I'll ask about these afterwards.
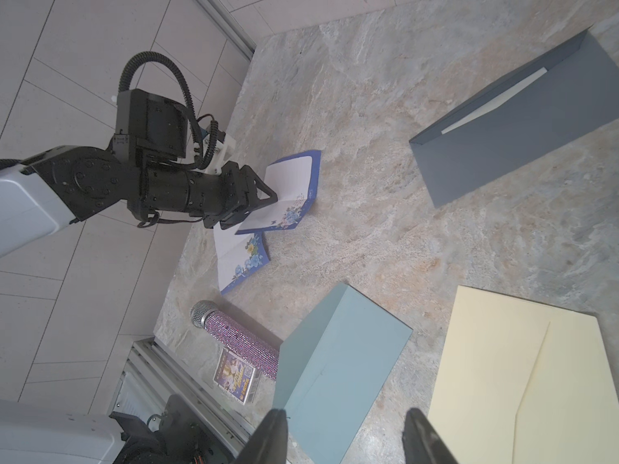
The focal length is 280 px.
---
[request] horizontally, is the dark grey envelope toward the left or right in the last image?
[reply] Right.
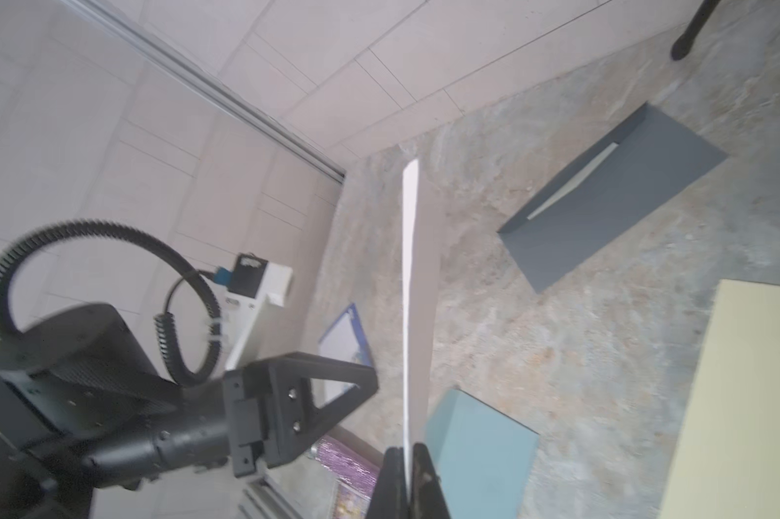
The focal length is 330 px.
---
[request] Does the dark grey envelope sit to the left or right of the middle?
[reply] Right.
